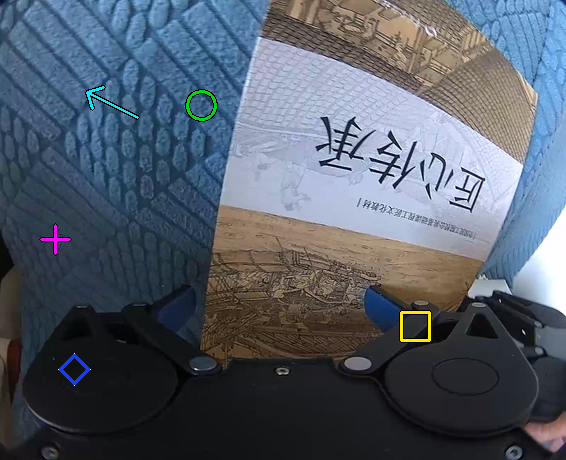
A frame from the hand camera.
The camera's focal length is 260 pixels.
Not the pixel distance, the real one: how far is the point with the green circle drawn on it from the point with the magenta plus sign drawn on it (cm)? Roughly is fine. 12
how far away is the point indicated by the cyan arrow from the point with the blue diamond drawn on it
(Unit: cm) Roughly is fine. 11
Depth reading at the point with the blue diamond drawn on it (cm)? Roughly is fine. 4
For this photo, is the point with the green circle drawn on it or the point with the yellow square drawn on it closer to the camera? point with the yellow square drawn on it
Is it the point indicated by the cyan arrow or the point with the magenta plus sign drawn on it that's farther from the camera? point with the magenta plus sign drawn on it
